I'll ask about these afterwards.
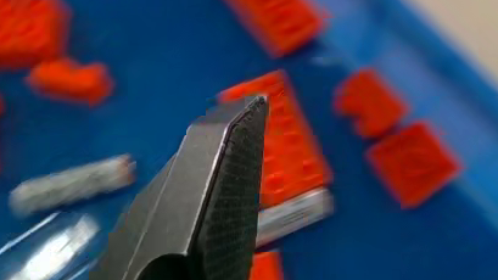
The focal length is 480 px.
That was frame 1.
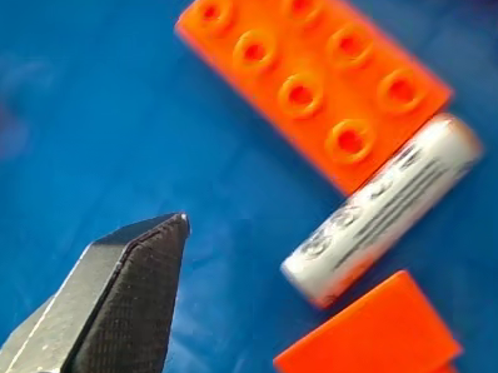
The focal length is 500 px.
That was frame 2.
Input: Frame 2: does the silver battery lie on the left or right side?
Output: Right.
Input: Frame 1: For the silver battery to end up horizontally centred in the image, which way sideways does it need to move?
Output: Right.
